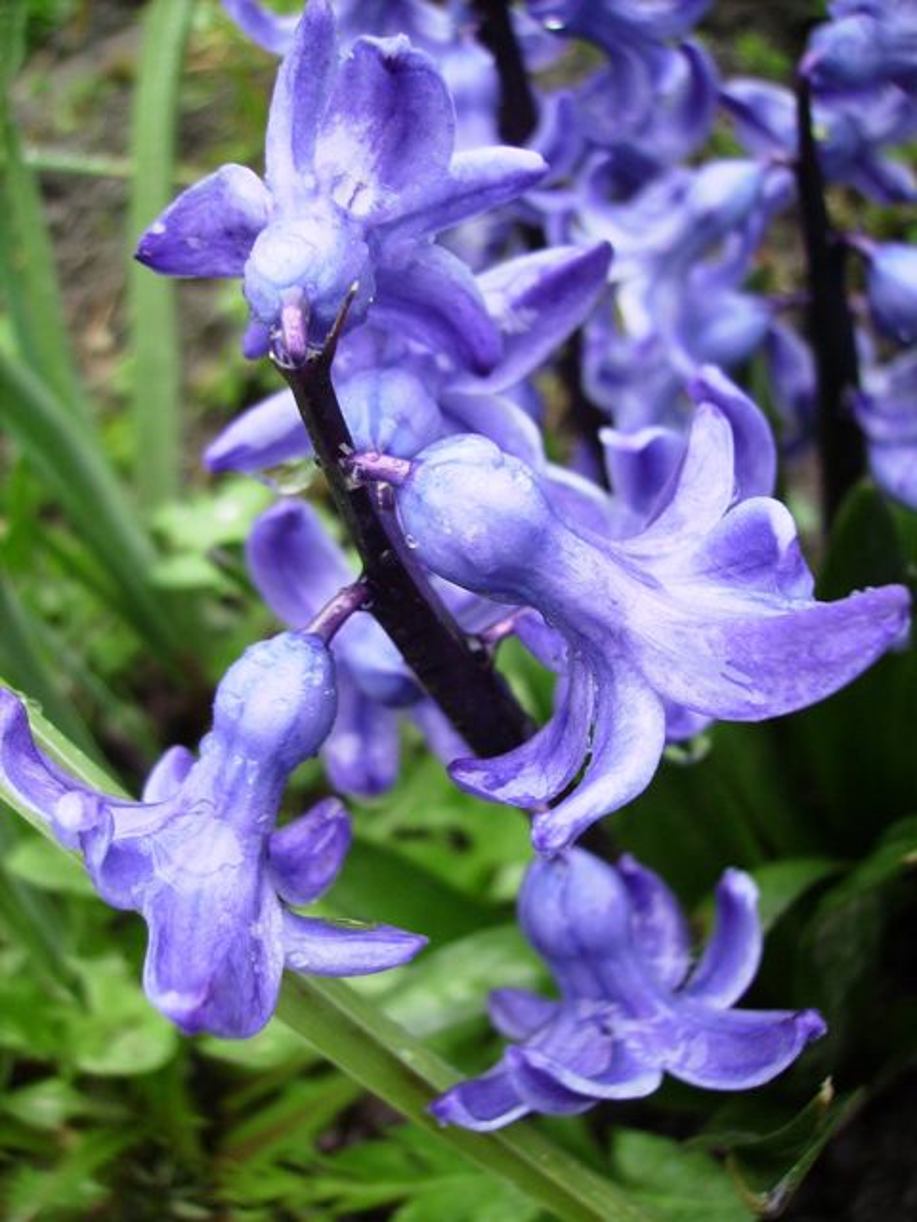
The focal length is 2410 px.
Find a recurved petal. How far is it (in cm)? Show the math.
Pixel: (774, 653)
Endpoints: (650, 680), (906, 623)
Size in the image = sqrt((906 - 650)^2 + (680 - 623)^2) = 262 px
Actual size ≈ 1.6 cm
Depth = focal length * actual size / size in the image = 2410 * 1.6 / 262 = 14.7 cm
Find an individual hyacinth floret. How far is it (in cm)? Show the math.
Pixel: (637, 613)
Endpoints: (354, 464), (866, 667)
Size in the image = sqrt((866 - 354)^2 + (667 - 464)^2) = 551 px
Actual size ≈ 3.4 cm
Depth = focal length * actual size / size in the image = 2410 * 3.4 / 551 = 14.9 cm
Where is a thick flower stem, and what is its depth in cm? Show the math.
Pixel: (828, 319)
Endpoints: (801, 75), (831, 518)
Size in the image = sqrt((831 - 801)^2 + (518 - 75)^2) = 444 px
Actual size ≈ 4.1 cm
Depth = focal length * actual size / size in the image = 2410 * 4.1 / 444 = 22.3 cm
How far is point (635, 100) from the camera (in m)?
0.23
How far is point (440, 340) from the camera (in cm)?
16.7
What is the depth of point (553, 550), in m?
0.15
